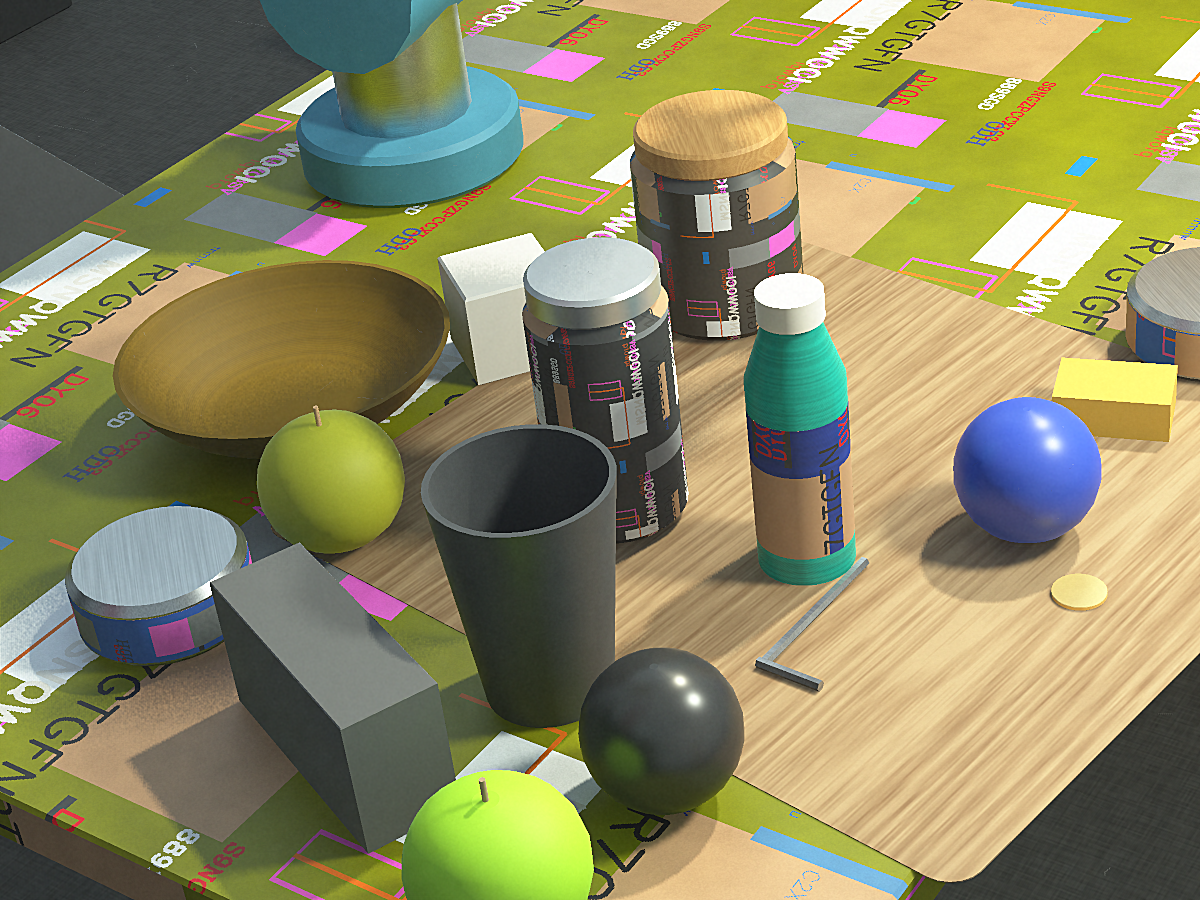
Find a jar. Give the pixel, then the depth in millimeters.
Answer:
(716, 205), 1149 millimeters

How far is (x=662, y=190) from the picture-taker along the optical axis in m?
1.155

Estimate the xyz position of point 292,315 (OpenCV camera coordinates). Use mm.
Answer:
(-171, -75, 1237)

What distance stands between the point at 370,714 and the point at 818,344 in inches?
9.94

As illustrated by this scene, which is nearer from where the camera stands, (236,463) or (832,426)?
(832,426)

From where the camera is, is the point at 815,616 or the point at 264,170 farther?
the point at 264,170

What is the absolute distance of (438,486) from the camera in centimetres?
93.0

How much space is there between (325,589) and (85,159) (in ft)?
7.526

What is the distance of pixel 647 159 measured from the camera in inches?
45.61

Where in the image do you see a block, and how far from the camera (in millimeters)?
(334, 693), 882 millimeters

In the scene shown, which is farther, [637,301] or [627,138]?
[627,138]

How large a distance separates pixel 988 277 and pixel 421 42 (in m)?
0.376

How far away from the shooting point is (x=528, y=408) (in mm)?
1166

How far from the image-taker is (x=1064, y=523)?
995 millimetres

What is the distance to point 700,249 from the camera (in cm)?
116.5

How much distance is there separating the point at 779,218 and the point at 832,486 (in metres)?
0.227

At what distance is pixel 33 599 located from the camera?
3.518ft

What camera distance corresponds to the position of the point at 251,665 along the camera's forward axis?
3.105ft

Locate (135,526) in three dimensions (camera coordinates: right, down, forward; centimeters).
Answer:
(-22.0, 3.6, 105.2)
